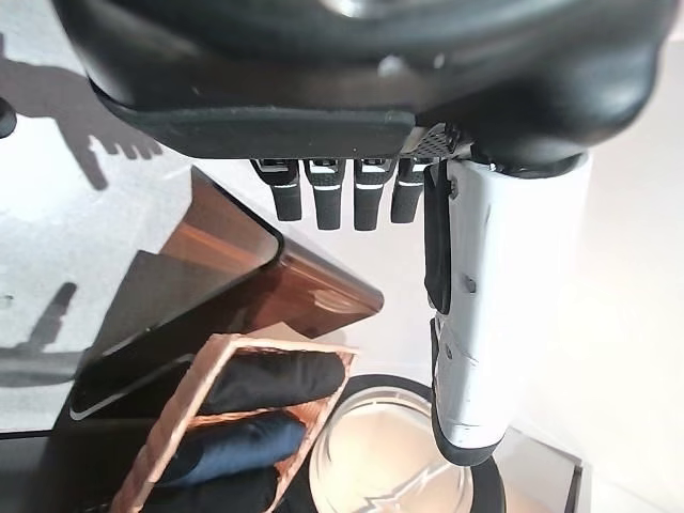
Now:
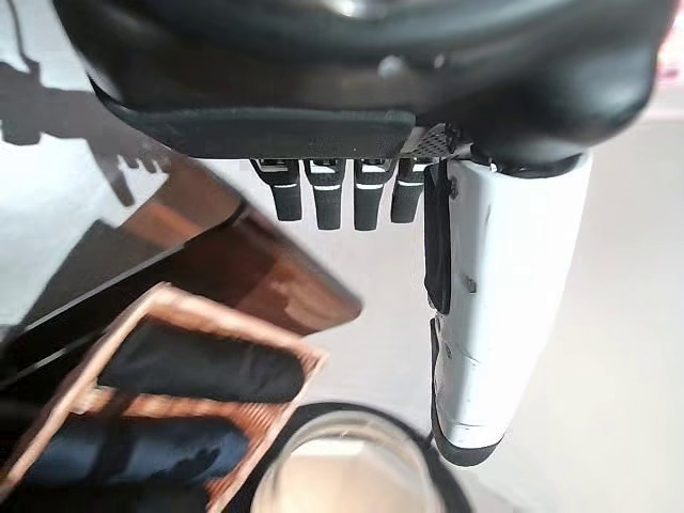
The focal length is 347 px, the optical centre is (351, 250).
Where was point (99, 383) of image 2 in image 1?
[200, 411]
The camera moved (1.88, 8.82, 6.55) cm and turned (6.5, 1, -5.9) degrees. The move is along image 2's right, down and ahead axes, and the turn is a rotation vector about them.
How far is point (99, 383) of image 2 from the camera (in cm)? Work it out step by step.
Match in image 1: (200, 411)
Lens distortion: small
Corrected for the turn = (200, 411) rotated by (-6.5, -1, 5.9) degrees = (164, 445)
Disparity in x = 164 - 99 = 65 px
Pixels from centre = 164 - 351 = -187 px
Depth = (focal length × move right - pixels from centre × move ahead) / disparity = (347 × 1.88 - (-187) × 6.55) / 65 = (652.36 - (-1224.85)) / 65 = 1877.21 / 65 = 28.9 cm
